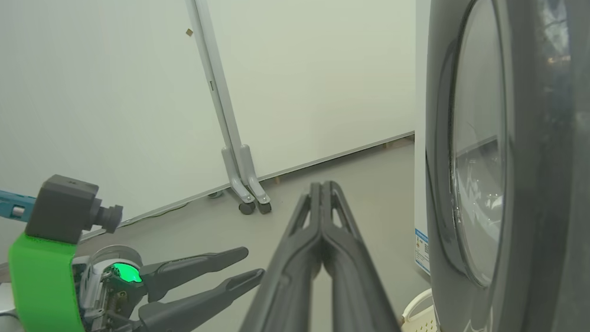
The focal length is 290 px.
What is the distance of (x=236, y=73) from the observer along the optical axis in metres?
1.042

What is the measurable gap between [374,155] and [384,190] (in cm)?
34.2

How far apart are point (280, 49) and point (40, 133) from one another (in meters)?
0.807

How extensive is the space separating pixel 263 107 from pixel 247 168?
0.796 feet

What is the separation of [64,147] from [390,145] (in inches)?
52.85

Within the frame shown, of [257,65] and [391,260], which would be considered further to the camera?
[257,65]

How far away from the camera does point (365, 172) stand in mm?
1274

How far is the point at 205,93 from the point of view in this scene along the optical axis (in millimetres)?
1037

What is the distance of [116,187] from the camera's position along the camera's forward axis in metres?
1.076

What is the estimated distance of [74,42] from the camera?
0.883 m

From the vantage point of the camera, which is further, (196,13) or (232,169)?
(232,169)

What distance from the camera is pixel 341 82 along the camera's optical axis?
1.166m

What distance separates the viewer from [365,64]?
1.167 meters

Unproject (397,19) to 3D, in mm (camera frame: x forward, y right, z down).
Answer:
(1114, 413, -596)

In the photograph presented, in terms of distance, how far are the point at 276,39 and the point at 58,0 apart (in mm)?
631

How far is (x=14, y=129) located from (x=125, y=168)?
316 millimetres

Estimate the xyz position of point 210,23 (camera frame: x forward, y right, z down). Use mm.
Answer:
(958, -277, -470)

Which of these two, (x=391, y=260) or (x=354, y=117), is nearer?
(x=391, y=260)

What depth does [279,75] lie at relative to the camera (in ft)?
3.556

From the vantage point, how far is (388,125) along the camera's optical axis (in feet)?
4.353

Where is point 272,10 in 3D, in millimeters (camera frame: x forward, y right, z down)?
(992, -78, -540)
